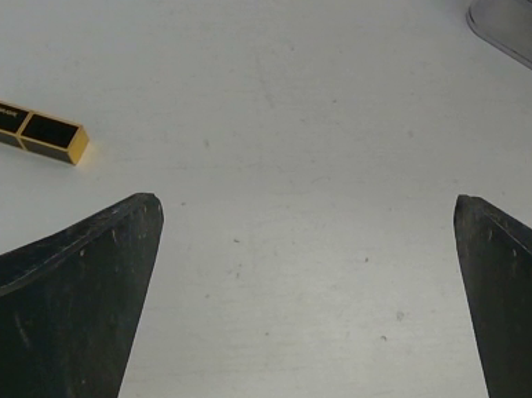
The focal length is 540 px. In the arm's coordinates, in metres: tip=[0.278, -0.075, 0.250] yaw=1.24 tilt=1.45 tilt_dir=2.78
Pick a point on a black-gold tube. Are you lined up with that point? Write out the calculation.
Black-gold tube: pixel (28, 130)
Where the gripper would land if it went straight down: (245, 365)
Error right in the image ~ -0.164 m
Error up in the image ~ 0.144 m
Image right, in the arm's axes = (cos(yaw), sin(yaw)) = (cos(1.24), sin(1.24)) = (0.325, 0.946)
Image up, in the arm's axes = (-sin(yaw), cos(yaw)) = (-0.946, 0.325)
Move = error right * image right + error up * image up = -0.164 * (0.325, 0.946) + 0.144 * (-0.946, 0.325) = (-0.190, -0.108) m
Target = tip + move = (0.278, -0.075) + (-0.190, -0.108) = (0.088, -0.183) m
Length of the move = sqrt((-0.190)**2 + (-0.108)**2) = 0.219 m
Lined up (within 0.02 m)? 0.219 >= 0.02, so no
